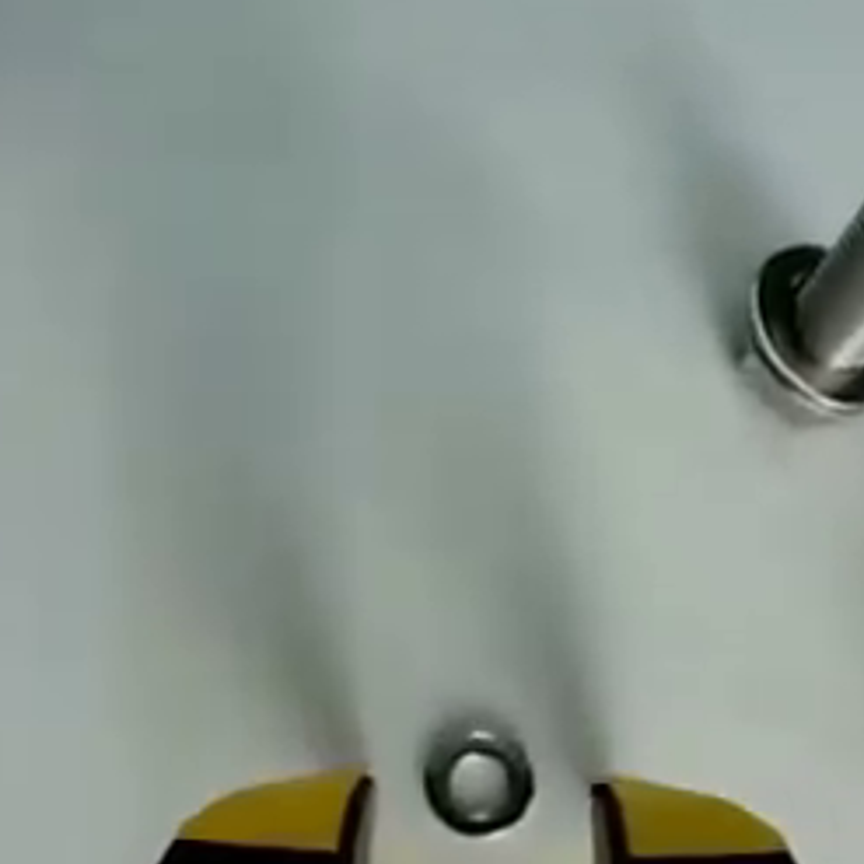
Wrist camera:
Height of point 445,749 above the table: 0.0 centimeters
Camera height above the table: 13.4 centimeters
